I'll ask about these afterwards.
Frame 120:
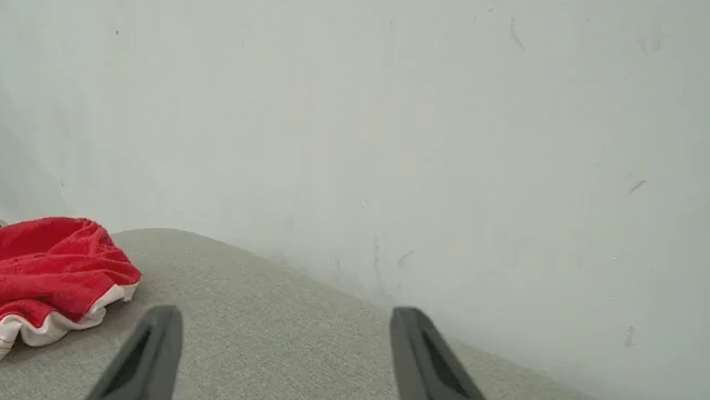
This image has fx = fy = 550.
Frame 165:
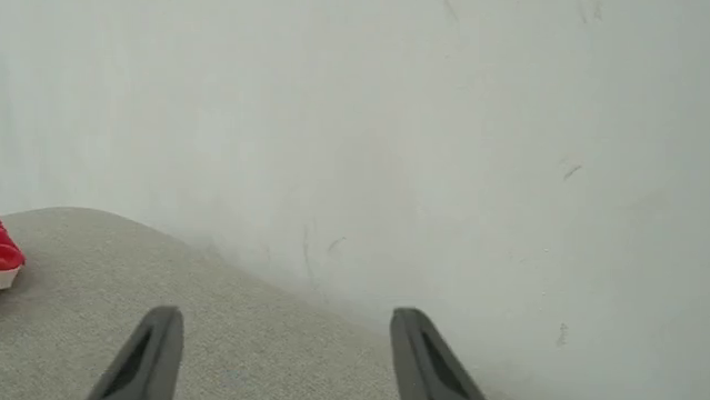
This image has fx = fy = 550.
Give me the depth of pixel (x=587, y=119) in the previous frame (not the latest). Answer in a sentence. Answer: The camera is separated from pixel (x=587, y=119) in the previous frame (not the latest) by 0.480 m.
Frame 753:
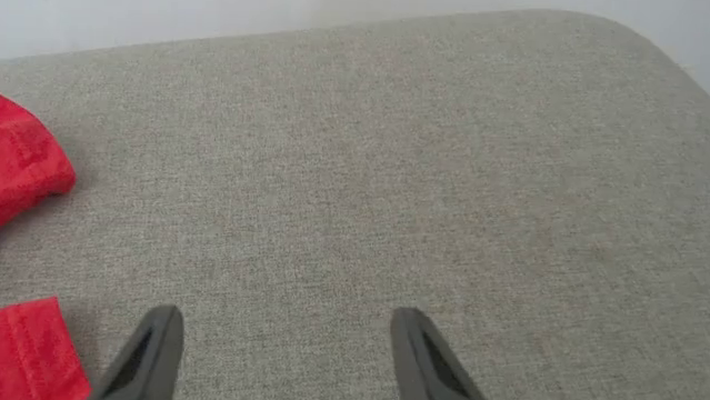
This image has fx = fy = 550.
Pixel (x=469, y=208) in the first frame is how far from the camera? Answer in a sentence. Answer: Pixel (x=469, y=208) in the first frame sits 0.562 m from the camera.
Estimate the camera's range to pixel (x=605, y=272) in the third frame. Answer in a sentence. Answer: Pixel (x=605, y=272) in the third frame sits 0.244 m from the camera.
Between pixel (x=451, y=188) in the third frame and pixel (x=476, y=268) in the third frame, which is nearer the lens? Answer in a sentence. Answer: Of pixel (x=451, y=188) in the third frame and pixel (x=476, y=268) in the third frame, the one nearer the lens is pixel (x=476, y=268) in the third frame.
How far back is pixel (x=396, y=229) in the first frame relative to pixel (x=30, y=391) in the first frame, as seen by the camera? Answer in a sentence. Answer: Compared with pixel (x=30, y=391) in the first frame, pixel (x=396, y=229) in the first frame is farther from the lens by 0.303 m.
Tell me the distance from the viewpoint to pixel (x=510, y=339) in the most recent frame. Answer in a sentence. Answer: From where the picture was taken, pixel (x=510, y=339) in the most recent frame is about 0.214 m away.
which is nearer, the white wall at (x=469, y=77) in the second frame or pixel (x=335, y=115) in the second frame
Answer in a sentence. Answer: Between pixel (x=335, y=115) in the second frame and the white wall at (x=469, y=77) in the second frame, the nearer to the camera turns out to be the white wall at (x=469, y=77) in the second frame.
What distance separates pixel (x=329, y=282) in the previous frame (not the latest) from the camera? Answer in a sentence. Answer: Pixel (x=329, y=282) in the previous frame (not the latest) lies at roughly 0.590 m from the camera.
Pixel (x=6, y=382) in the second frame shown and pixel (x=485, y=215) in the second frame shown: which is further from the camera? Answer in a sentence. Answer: Of the two, pixel (x=6, y=382) in the second frame shown and pixel (x=485, y=215) in the second frame shown, the farther is pixel (x=485, y=215) in the second frame shown.
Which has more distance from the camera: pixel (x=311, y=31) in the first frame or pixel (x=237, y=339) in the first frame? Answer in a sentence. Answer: Of pixel (x=237, y=339) in the first frame and pixel (x=311, y=31) in the first frame, the one sitting further away is pixel (x=311, y=31) in the first frame.
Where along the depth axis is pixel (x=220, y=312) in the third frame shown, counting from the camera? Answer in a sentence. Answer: The z-distance from the camera to pixel (x=220, y=312) in the third frame shown is 0.213 m.
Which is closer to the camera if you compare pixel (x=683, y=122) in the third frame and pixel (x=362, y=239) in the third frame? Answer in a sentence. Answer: Checking pixel (x=683, y=122) in the third frame against pixel (x=362, y=239) in the third frame, the one with less depth is pixel (x=362, y=239) in the third frame.
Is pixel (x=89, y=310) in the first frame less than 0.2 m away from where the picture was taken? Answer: No
